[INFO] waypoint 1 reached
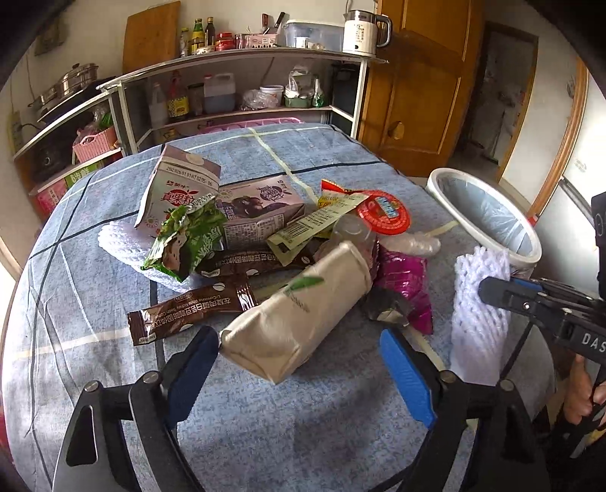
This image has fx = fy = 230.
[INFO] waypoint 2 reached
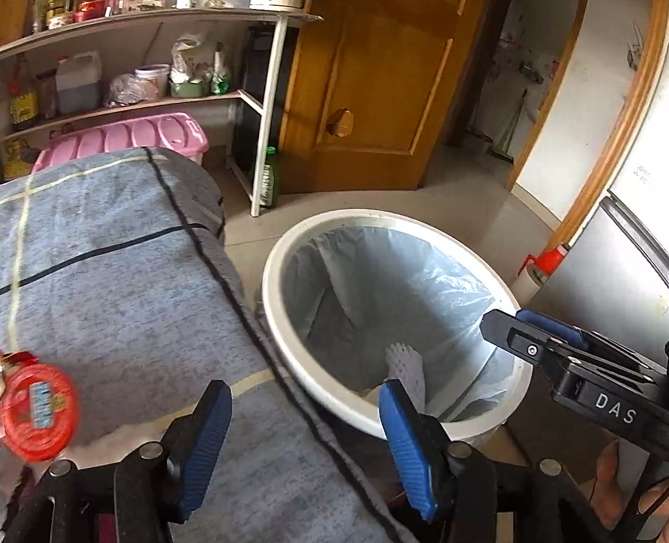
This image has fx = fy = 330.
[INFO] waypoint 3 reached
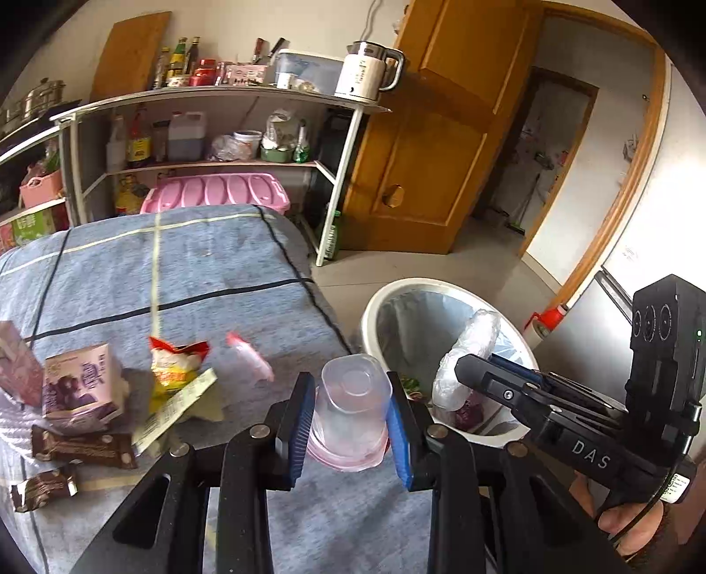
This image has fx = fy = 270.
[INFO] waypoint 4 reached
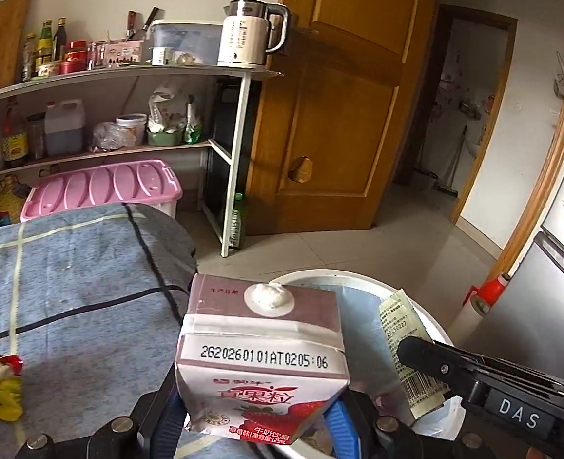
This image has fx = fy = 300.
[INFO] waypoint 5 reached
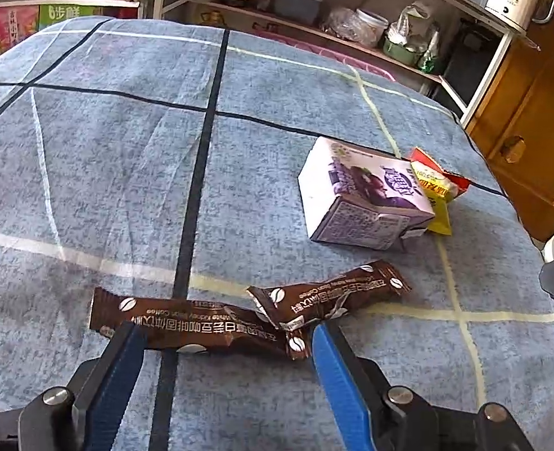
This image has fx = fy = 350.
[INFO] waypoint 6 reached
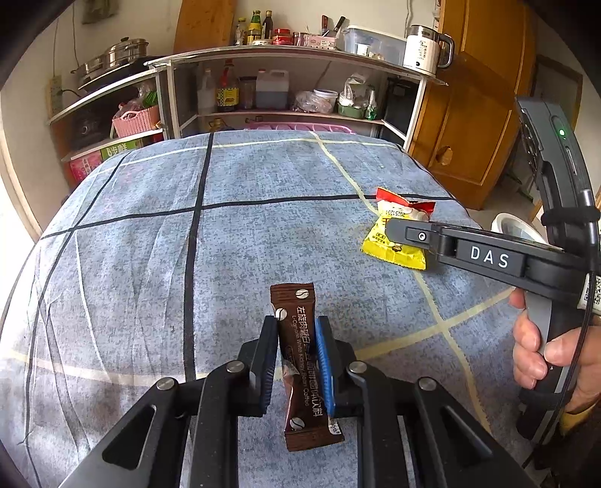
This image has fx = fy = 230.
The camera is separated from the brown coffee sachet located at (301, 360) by 10.1 cm.
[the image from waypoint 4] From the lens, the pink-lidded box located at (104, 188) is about 85.5 cm away.
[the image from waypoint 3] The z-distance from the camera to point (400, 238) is 142.3 cm.
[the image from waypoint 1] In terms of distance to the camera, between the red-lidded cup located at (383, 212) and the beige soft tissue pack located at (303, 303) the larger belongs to the red-lidded cup.
